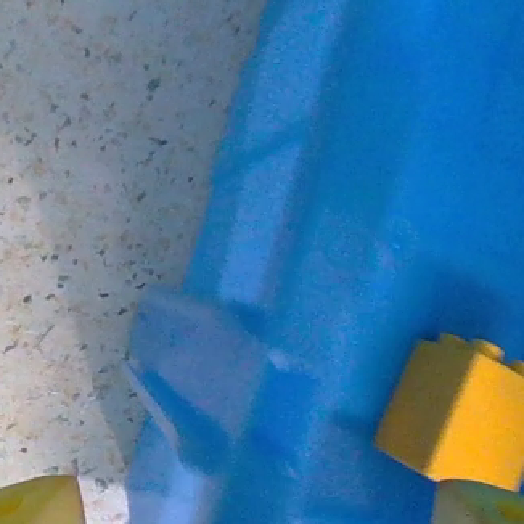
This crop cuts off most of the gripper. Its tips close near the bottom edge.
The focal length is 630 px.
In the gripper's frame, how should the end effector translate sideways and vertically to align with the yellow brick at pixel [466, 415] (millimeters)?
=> right: 61 / down: 43
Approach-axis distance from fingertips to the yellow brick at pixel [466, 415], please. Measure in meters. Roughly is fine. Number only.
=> 0.08
